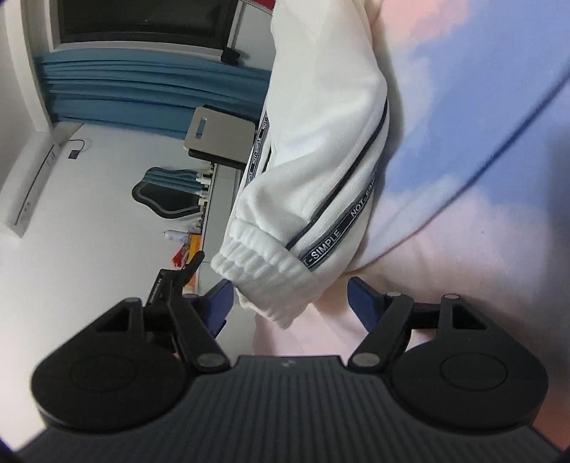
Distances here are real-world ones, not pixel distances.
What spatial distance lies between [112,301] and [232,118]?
57.54 inches

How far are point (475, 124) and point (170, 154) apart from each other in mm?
2320

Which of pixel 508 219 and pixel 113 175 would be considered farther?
pixel 113 175

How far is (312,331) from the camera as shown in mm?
244

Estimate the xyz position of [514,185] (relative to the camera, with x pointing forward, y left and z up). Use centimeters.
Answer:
(7.9, -9.2, 1.6)

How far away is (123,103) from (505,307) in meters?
2.48

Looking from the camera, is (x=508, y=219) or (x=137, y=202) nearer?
(x=508, y=219)

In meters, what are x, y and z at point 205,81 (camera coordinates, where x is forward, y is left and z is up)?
(1.629, 0.601, 1.020)

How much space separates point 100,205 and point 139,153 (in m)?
0.57

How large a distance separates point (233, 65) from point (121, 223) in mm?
1401

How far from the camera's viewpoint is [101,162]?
179.4 centimetres

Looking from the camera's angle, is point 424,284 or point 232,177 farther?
point 232,177

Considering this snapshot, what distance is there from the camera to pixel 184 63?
1471mm

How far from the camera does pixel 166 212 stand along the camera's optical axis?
1815 mm

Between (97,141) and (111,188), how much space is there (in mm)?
559

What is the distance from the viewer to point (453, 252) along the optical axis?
0.11 meters

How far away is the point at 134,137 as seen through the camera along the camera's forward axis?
2002mm

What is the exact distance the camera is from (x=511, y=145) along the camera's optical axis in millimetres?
80

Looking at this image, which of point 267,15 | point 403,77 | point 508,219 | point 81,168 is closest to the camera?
point 508,219

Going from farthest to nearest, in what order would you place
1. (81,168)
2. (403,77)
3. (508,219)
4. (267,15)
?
(81,168), (267,15), (403,77), (508,219)

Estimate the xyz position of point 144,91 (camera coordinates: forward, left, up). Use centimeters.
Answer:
(167.9, 115.2, 104.7)

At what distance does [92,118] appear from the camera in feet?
5.70

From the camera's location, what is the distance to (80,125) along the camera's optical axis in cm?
180.2
